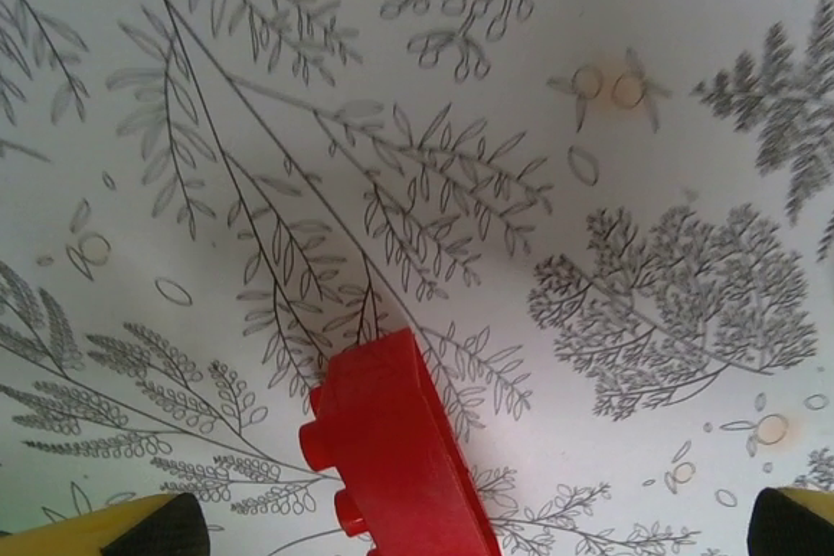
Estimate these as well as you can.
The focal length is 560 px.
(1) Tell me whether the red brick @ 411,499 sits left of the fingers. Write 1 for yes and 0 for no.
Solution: 1
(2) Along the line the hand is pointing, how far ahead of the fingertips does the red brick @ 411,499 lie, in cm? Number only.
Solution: 0.8
